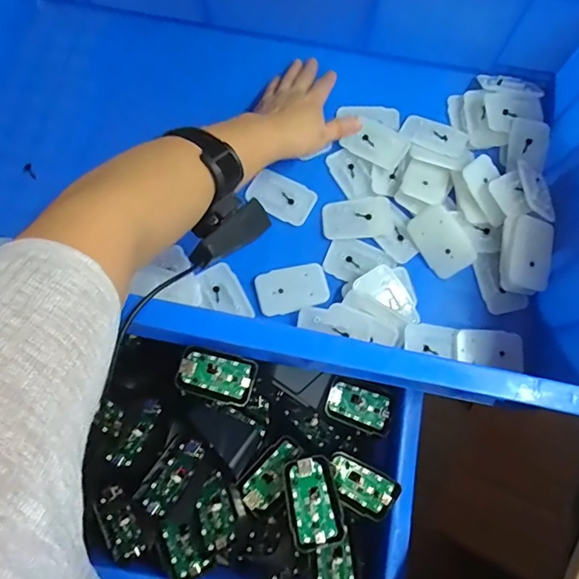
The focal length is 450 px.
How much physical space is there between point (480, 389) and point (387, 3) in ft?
1.25

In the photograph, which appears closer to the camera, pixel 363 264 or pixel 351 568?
pixel 351 568

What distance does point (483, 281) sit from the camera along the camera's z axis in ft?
1.48

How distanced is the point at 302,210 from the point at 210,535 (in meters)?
0.31

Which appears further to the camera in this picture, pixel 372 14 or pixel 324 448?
pixel 372 14

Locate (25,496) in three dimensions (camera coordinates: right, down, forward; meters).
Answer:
(-0.096, 0.075, 0.164)

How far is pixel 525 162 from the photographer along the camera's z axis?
1.493 ft

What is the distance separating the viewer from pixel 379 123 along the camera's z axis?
49.2 centimetres

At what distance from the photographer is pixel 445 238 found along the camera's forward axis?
1.474ft

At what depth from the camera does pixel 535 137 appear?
0.47 metres

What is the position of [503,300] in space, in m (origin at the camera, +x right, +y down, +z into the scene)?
(0.213, 0.011, 0.448)

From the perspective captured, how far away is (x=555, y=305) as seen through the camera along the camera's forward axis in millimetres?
416

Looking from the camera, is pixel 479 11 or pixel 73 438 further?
pixel 479 11

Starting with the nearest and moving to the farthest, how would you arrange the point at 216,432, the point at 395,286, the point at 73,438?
1. the point at 73,438
2. the point at 216,432
3. the point at 395,286

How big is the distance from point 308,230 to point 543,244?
0.23m

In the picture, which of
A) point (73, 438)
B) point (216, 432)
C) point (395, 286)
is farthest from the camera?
point (395, 286)

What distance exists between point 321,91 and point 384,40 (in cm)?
10.0

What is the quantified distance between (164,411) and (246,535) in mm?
133

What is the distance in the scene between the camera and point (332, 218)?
1.530 ft

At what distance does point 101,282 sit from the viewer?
0.770 ft

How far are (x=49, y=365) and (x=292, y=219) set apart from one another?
1.025ft

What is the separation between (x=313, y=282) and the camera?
0.45 meters

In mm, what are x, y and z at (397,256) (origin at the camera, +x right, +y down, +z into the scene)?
(109, -33, 455)
